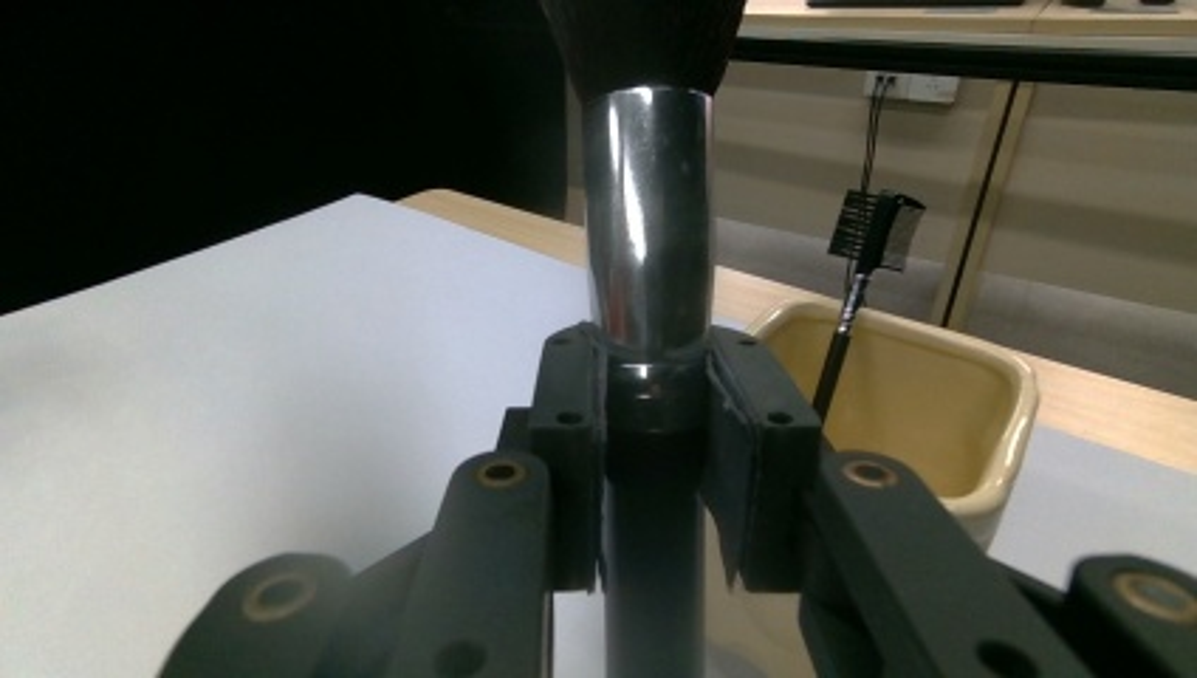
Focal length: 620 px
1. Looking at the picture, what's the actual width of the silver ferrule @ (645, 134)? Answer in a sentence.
Side to side, the width of the silver ferrule @ (645, 134) is about 1.6 cm.
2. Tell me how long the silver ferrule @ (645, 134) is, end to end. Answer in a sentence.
Measured end to end, the silver ferrule @ (645, 134) is approximately 4.6 cm.
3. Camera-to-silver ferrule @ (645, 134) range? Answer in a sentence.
The camera sees the silver ferrule @ (645, 134) at a depth of 8.0 cm.
